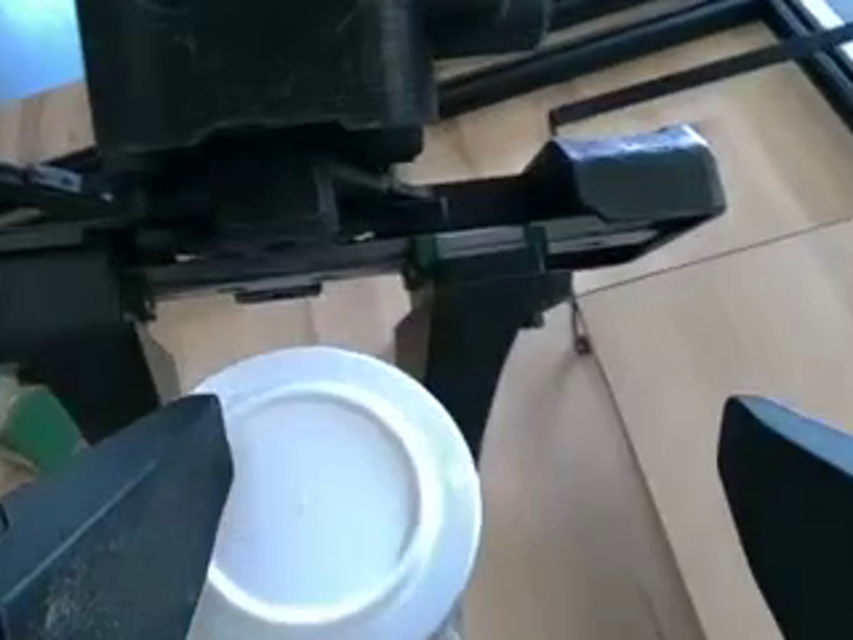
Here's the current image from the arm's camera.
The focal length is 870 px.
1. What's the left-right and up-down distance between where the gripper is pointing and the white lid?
Move 1.7 cm left and 1.7 cm down to align with the white lid.
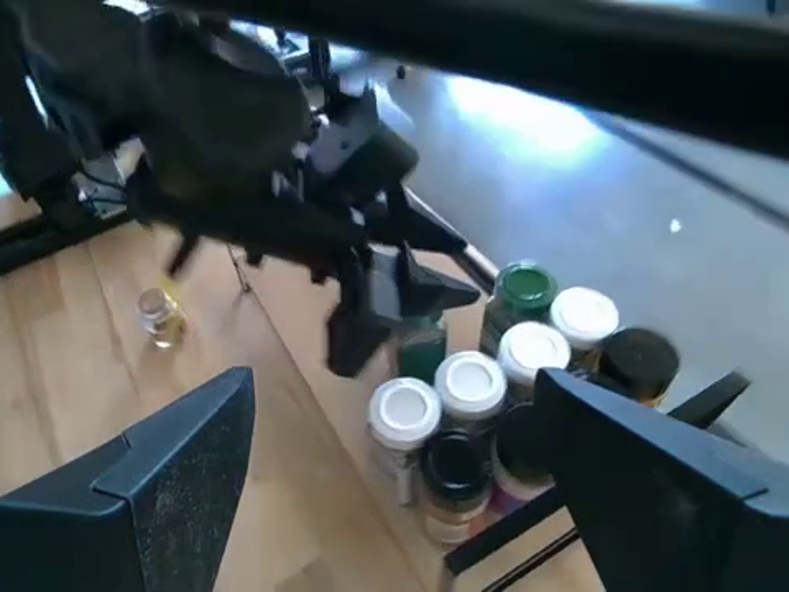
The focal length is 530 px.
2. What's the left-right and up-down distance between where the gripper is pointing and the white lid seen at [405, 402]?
Move 2.6 cm right and 12.5 cm down to align with the white lid seen at [405, 402].
